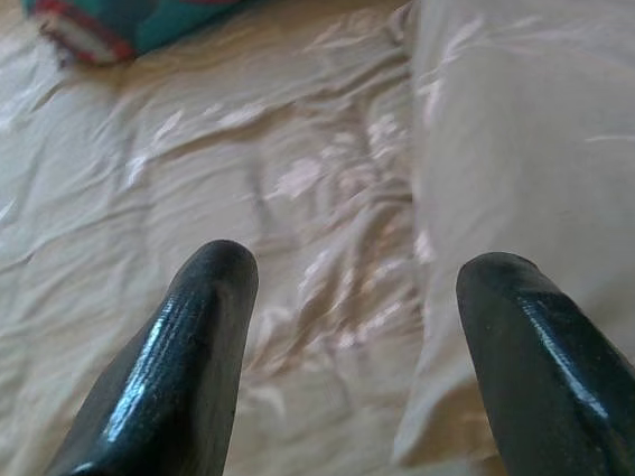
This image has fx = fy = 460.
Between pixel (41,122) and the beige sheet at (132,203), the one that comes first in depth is the beige sheet at (132,203).
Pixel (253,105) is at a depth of 628 mm.
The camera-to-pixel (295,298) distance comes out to 421 mm.
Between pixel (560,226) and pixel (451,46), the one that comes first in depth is pixel (560,226).
